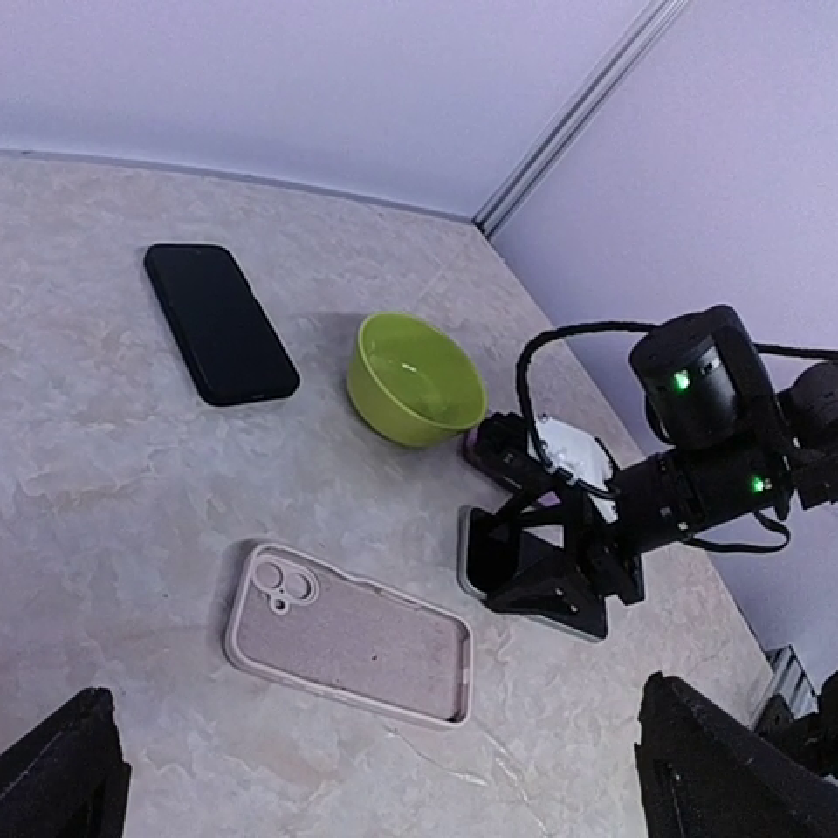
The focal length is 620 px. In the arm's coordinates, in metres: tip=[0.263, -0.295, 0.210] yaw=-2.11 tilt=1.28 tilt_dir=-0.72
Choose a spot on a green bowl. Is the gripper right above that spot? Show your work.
Green bowl: pixel (414, 384)
Where the gripper would land: (140, 816)
Error right in the picture ~ 0.147 m
Error up in the picture ~ 0.336 m
Picture right, in the arm's axes = (cos(yaw), sin(yaw)) = (cos(-2.11), sin(-2.11)) = (-0.513, -0.858)
Picture up, in the arm's axes = (-sin(yaw), cos(yaw)) = (0.858, -0.513)
Move = error right * picture right + error up * picture up = 0.147 * (-0.513, -0.858) + 0.336 * (0.858, -0.513) = (0.213, -0.298) m
New position = tip + move = (0.263, -0.295) + (0.213, -0.298) = (0.476, -0.593) m
Distance to move = sqrt(0.213**2 + (-0.298)**2) = 0.366 m
Lined up (within 0.02 m)? 0.366 >= 0.02, so no
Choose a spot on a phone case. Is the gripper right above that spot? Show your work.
Phone case: pixel (337, 636)
Where the gripper would land: (140, 816)
Error right in the picture ~ 0.095 m
Error up in the picture ~ 0.118 m
Picture right, in the arm's axes = (cos(yaw), sin(yaw)) = (cos(-2.11), sin(-2.11)) = (-0.513, -0.858)
Picture up, in the arm's axes = (-sin(yaw), cos(yaw)) = (0.858, -0.513)
Move = error right * picture right + error up * picture up = 0.095 * (-0.513, -0.858) + 0.118 * (0.858, -0.513) = (0.053, -0.142) m
New position = tip + move = (0.263, -0.295) + (0.053, -0.142) = (0.316, -0.437) m
Distance to move = sqrt(0.053**2 + (-0.142)**2) = 0.152 m
Lined up (within 0.02 m)? 0.152 >= 0.02, so no
